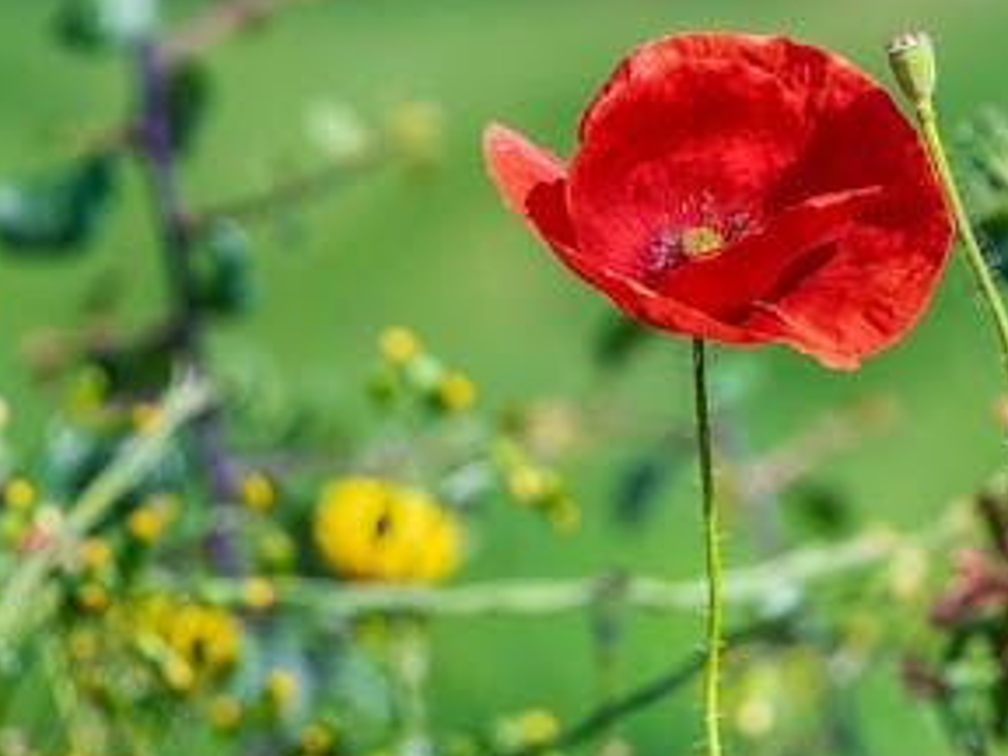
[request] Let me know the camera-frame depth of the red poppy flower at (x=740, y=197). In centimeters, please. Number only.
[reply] 67.4
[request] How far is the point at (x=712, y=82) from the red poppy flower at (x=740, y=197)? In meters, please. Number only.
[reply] 0.020
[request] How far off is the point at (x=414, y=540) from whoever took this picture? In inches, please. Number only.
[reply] 34.1
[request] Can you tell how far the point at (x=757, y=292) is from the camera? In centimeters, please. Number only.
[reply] 63.4
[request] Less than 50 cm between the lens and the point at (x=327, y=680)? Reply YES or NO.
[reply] NO
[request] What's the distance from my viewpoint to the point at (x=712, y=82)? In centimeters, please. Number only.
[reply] 66.2
